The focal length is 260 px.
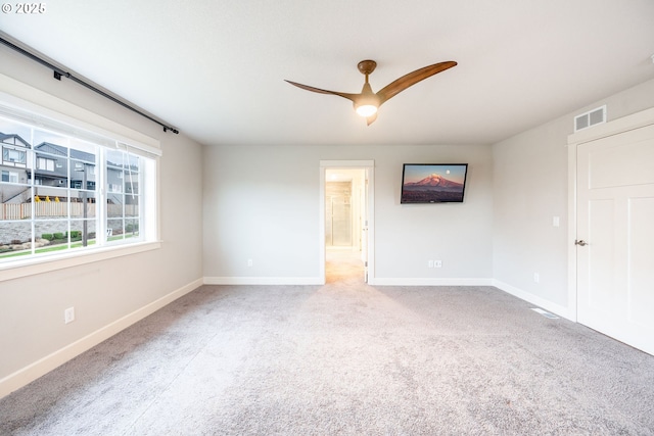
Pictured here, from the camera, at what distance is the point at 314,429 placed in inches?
57.5

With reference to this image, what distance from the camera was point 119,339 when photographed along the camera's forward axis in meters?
2.48

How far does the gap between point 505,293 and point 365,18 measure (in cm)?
419

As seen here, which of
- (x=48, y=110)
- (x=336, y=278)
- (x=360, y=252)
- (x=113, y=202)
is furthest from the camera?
(x=360, y=252)

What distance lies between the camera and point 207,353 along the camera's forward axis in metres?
2.24

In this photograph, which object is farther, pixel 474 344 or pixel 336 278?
pixel 336 278

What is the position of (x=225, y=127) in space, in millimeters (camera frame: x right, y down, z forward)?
(-1374, -1229, 3459)

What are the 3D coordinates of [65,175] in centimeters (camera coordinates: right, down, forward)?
(-229, -38, 225)

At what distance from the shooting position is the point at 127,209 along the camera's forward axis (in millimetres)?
2943

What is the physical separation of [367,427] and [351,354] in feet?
2.49

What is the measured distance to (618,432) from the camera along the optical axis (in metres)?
1.45

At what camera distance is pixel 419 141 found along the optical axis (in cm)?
415

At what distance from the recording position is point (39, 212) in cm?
203

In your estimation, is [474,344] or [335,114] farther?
[335,114]

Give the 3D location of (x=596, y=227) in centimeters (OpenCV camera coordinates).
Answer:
(283, 10, 270)

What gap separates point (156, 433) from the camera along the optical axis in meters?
1.43

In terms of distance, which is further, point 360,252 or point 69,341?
point 360,252

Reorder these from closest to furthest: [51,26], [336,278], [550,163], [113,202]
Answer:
1. [51,26]
2. [113,202]
3. [550,163]
4. [336,278]

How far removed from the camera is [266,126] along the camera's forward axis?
3404mm

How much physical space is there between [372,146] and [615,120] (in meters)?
2.79

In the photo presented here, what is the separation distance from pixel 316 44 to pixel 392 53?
56cm

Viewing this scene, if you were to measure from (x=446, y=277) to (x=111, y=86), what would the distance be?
16.4 ft

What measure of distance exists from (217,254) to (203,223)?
59 cm
